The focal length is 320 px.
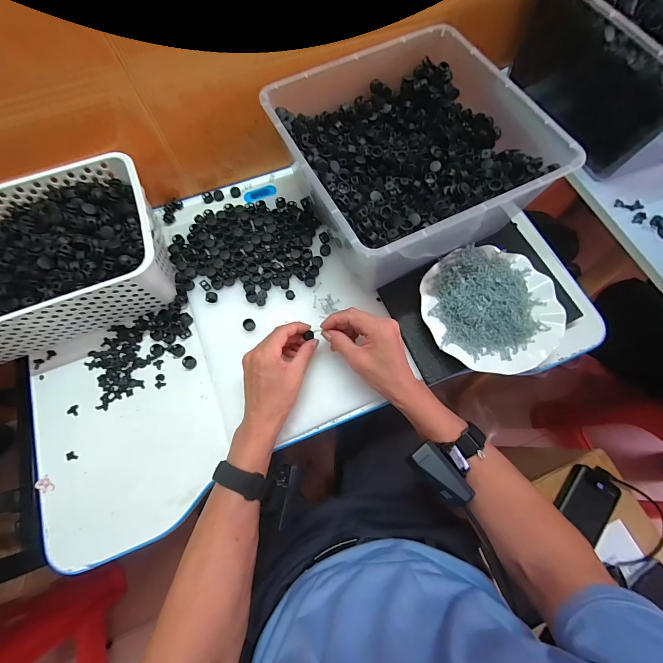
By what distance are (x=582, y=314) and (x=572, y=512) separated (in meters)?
0.351

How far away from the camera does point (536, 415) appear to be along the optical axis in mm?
1008

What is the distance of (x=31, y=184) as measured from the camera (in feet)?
1.443

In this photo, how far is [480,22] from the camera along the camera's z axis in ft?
1.705

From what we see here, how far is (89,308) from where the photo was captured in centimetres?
41.1

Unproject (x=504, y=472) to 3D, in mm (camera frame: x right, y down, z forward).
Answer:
(188, 153, 350)

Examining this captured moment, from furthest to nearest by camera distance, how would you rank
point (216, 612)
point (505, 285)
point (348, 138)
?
point (348, 138)
point (505, 285)
point (216, 612)

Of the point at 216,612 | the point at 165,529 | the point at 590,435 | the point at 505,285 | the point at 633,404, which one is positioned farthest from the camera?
the point at 590,435

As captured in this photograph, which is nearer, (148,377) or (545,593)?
(545,593)

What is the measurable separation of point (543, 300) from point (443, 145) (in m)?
0.273

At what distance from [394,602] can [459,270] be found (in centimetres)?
38.5

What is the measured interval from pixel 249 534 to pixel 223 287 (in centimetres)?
32.4

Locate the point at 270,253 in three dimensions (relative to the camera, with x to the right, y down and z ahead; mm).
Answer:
(-94, -121, 497)

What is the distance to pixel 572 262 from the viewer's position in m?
1.119

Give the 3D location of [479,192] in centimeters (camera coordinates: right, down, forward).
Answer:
(19.0, -17.8, 41.5)

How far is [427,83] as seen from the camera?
490 millimetres

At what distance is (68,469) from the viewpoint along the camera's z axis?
0.411m

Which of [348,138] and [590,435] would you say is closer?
[348,138]

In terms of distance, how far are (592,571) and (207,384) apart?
0.463 meters

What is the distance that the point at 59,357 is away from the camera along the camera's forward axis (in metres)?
0.465

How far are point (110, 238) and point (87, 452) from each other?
0.912 feet

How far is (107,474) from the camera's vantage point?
0.410 m

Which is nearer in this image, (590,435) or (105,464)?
(105,464)
